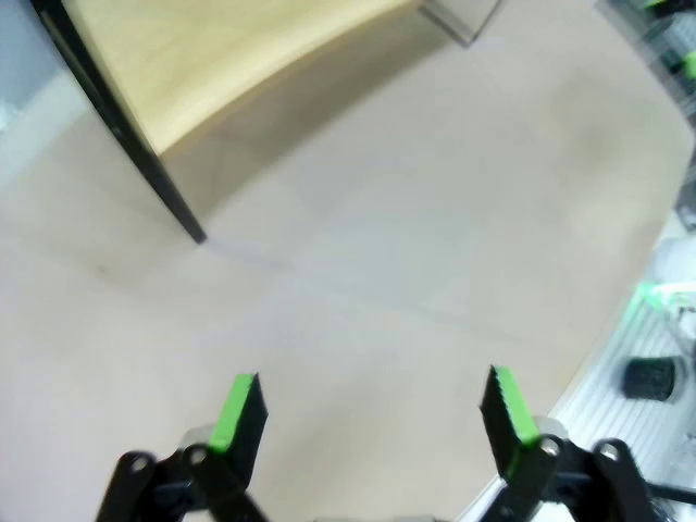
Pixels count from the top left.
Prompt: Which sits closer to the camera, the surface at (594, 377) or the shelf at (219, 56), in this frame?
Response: The shelf at (219, 56).

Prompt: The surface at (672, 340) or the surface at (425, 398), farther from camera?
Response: The surface at (672, 340).

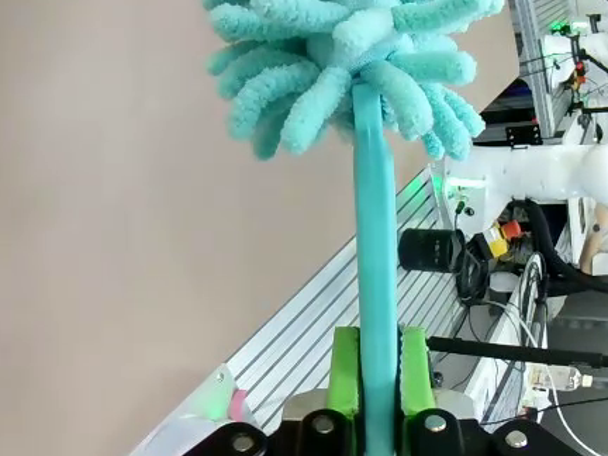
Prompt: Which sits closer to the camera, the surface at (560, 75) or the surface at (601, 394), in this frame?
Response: The surface at (560, 75).

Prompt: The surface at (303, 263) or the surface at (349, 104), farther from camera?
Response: The surface at (303, 263).

